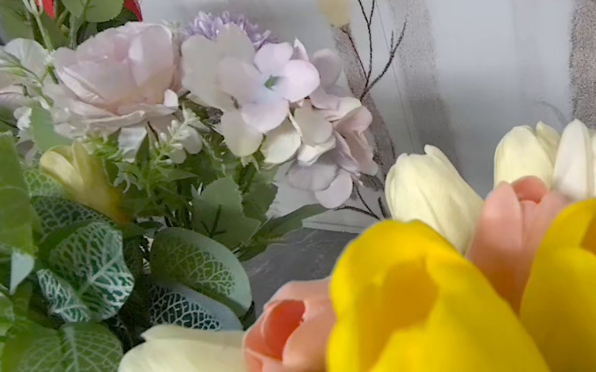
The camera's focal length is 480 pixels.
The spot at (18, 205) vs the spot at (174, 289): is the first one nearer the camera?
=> yep
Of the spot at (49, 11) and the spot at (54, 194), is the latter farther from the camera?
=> nope
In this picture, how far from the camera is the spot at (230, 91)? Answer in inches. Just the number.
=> 9.1
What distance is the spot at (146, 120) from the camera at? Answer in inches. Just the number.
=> 10.0
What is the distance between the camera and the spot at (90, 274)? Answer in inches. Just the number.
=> 8.6
